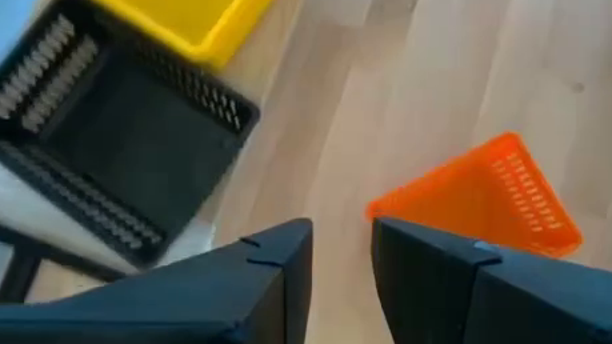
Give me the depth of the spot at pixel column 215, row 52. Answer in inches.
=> Roughly 10.6 in
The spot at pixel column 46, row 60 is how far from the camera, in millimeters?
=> Roughly 285 mm
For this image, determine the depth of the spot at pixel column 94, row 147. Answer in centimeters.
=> Roughly 30.9 cm
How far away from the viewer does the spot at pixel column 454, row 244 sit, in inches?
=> Roughly 2.9 in
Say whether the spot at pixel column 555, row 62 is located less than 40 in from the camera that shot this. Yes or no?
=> Yes
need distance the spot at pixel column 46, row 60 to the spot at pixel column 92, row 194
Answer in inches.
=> Roughly 3.8 in
